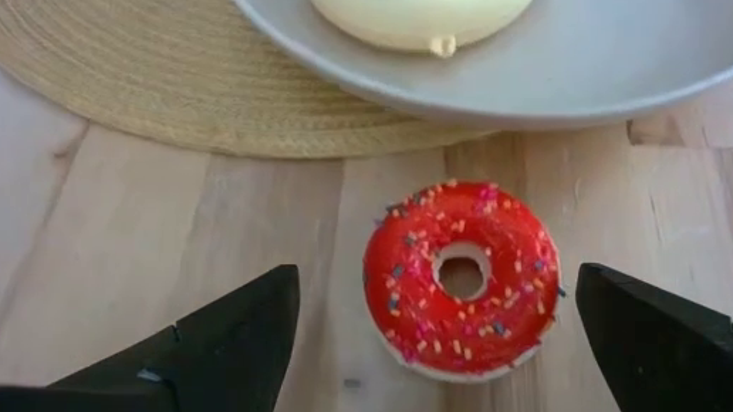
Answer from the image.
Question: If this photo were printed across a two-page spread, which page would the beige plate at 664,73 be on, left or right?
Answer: right

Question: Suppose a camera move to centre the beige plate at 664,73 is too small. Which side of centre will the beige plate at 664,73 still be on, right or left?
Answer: right

